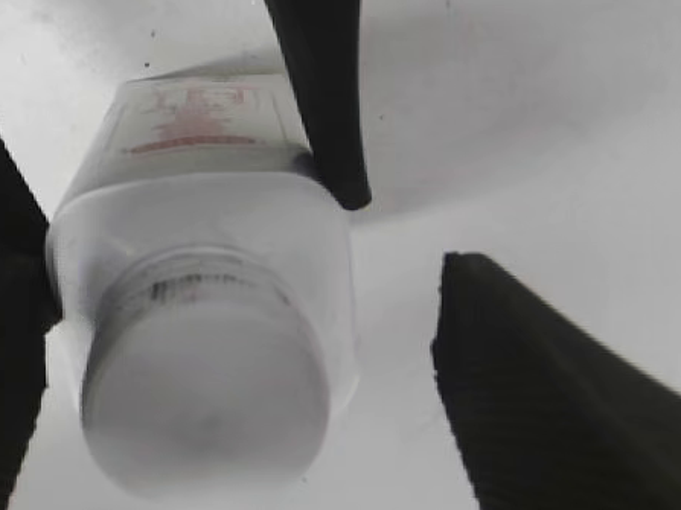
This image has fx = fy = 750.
Prompt: Could you tell me the side and height adjustment to line the gripper up with the cap at (203, 408), in cm? Just the number. Use signs: + is left and up.
Response: [+0.6, -0.6]

